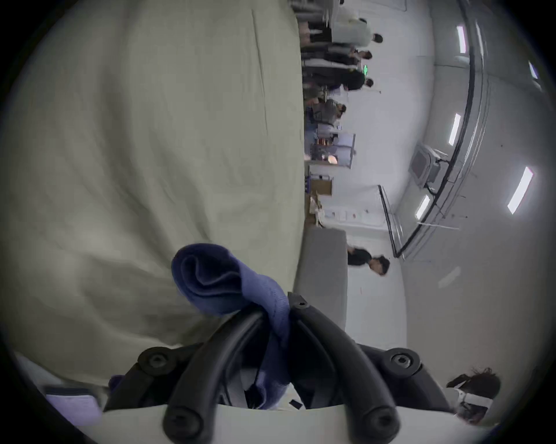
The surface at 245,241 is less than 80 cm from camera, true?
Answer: yes
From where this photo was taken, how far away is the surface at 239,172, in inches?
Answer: 11.3
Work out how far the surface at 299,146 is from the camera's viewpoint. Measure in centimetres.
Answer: 101.5
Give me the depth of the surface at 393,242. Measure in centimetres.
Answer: 528.5
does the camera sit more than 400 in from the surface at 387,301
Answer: no
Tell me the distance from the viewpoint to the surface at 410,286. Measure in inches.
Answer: 210.9
